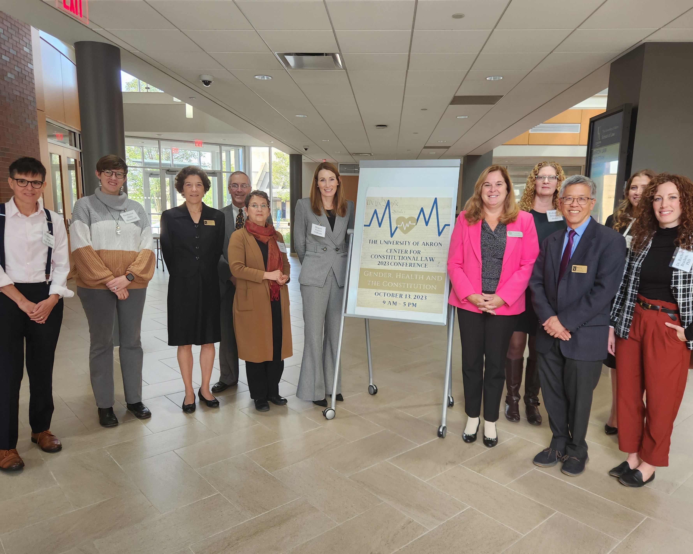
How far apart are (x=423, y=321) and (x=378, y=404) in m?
0.83

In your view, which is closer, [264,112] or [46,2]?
[46,2]

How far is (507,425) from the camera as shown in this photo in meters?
3.18

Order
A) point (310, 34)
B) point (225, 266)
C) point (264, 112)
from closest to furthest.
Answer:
point (225, 266), point (310, 34), point (264, 112)

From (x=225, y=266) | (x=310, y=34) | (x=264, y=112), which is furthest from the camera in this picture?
(x=264, y=112)

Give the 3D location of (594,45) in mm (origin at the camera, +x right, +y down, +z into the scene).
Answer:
(2357, -2207, 4391)

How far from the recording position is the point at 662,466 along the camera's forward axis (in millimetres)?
2439

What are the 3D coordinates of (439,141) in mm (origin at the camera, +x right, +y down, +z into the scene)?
(2140, -3121, 10656)

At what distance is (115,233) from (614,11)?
409 centimetres

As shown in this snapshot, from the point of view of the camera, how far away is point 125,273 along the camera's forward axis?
9.71 feet

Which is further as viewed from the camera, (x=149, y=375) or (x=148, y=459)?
(x=149, y=375)

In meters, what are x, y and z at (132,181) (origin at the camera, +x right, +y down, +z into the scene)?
(-6.63, -2.96, 14.28)

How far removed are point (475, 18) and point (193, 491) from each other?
4044 mm

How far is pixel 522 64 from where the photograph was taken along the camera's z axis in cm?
504

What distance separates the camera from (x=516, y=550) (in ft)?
6.45

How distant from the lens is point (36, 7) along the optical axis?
3836 mm

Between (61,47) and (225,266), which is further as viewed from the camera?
(61,47)

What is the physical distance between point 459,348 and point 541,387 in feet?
7.54

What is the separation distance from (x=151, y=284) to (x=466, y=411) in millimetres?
7958

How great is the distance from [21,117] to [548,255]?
8148 millimetres

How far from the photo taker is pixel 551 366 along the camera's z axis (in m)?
2.61

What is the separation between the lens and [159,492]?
7.72ft

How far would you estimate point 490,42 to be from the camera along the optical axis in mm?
4391
